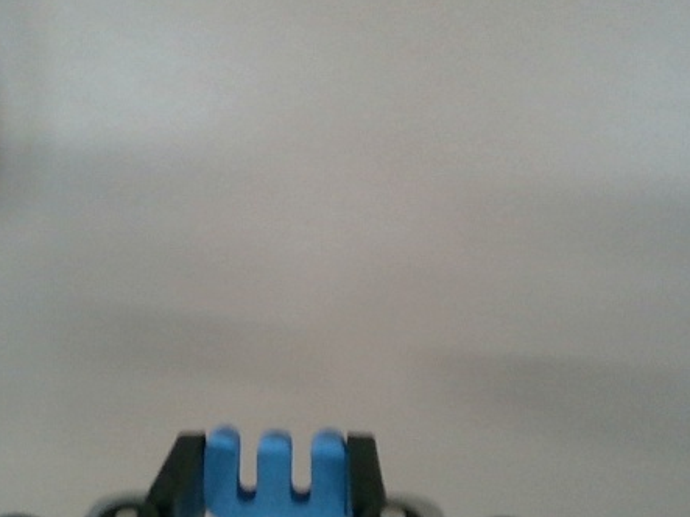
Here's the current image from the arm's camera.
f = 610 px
Operator: Estimate the distance between the camera and pixel x=102, y=483.
a: 174 millimeters
b: 1103 millimeters
c: 322 millimeters
d: 596 millimeters
Robot: c
Operator: Depth reading at the blue three-legged letter at x=278, y=481?
a: 70 millimeters
b: 151 millimeters
Robot: b
Operator: What distance separates the blue three-legged letter at x=278, y=481 from pixel x=259, y=281?
a: 71 millimeters
b: 147 millimeters
Robot: b
Operator: From this vantage point, how far off is pixel x=429, y=338?
a: 132 millimeters
b: 617 millimeters
c: 286 millimeters
Robot: c
Operator: Could you estimate how far pixel x=597, y=358 is from the camera?
a: 37 millimeters
b: 72 millimeters
c: 142 millimeters
d: 279 millimeters
Robot: d
Operator: From where this photo was taken, how far away is pixel x=259, y=281?
a: 289 millimeters
b: 632 millimeters
c: 3018 millimeters
d: 1381 millimeters
Robot: a
Operator: Order pixel x=603, y=81 and pixel x=126, y=324 by distance to the camera: which is closest?
a: pixel x=603, y=81
b: pixel x=126, y=324
Robot: a
Operator: In this picture, how far from the camera is pixel x=368, y=126?
a: 270 millimeters
b: 125 millimeters
c: 583 millimeters
d: 1262 millimeters
Robot: a
